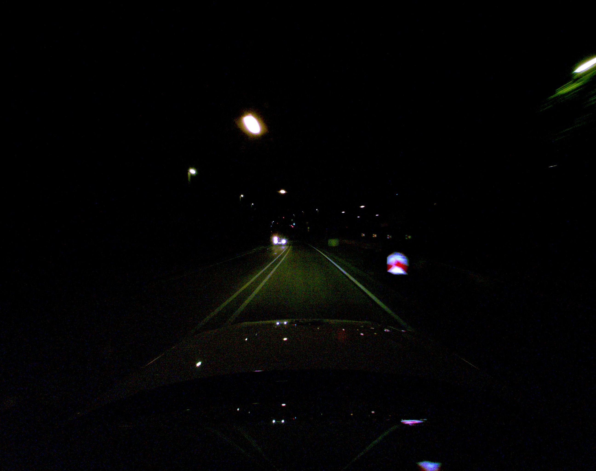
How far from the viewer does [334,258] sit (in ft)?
47.7

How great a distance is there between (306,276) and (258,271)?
2470 mm

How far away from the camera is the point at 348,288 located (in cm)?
646

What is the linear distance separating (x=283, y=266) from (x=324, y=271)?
8.91 feet

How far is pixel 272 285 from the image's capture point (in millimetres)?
7011

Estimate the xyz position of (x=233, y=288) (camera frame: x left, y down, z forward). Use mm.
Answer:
(2079, 1599, 6722)

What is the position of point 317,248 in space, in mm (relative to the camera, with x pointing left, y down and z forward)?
(-1840, 1684, 26073)

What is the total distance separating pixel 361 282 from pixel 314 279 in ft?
5.35

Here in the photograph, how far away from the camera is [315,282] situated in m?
7.31

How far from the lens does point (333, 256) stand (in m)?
15.8

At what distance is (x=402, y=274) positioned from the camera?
6.69 meters

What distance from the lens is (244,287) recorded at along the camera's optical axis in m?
6.78

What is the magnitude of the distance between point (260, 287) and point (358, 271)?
13.0 feet

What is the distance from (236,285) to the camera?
7057 mm

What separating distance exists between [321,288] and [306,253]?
1349 cm

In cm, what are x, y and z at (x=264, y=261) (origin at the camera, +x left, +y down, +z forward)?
(234, 165, 1368)

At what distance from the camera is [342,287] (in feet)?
21.5
